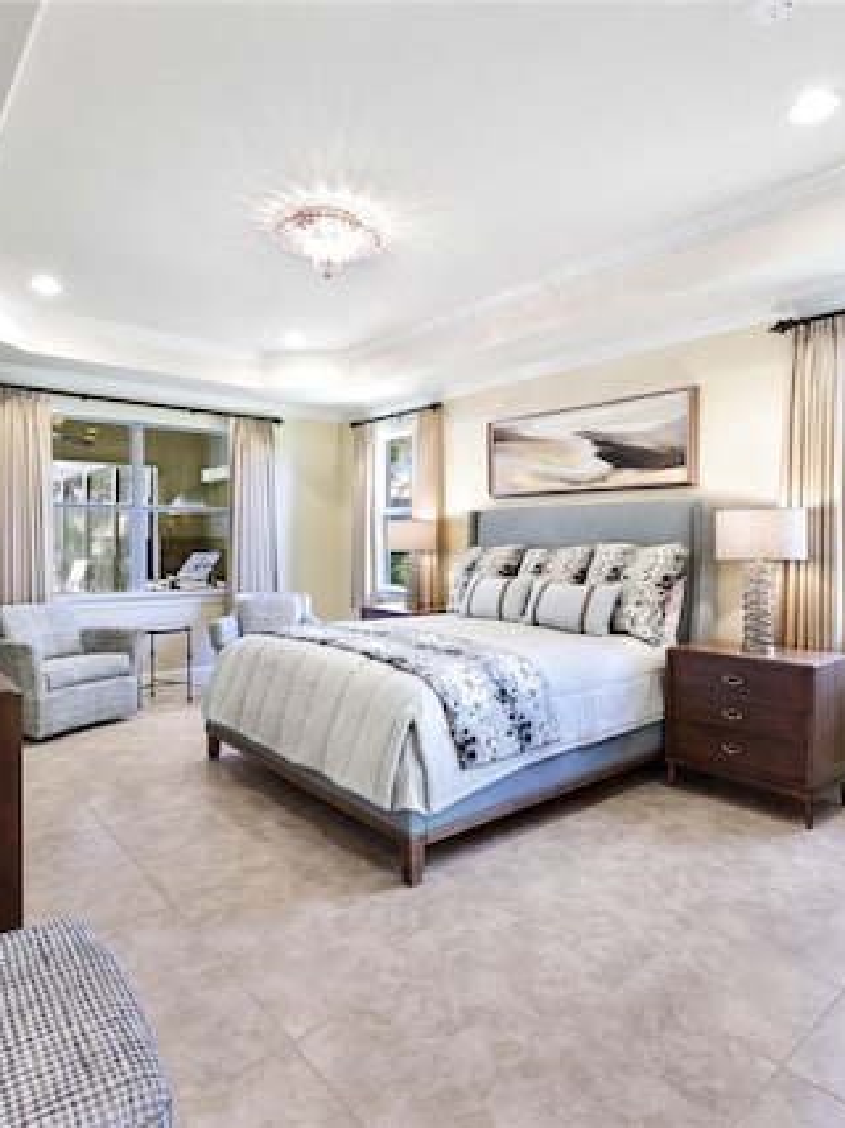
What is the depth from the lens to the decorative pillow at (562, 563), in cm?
431.8
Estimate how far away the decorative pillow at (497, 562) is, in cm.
480.5
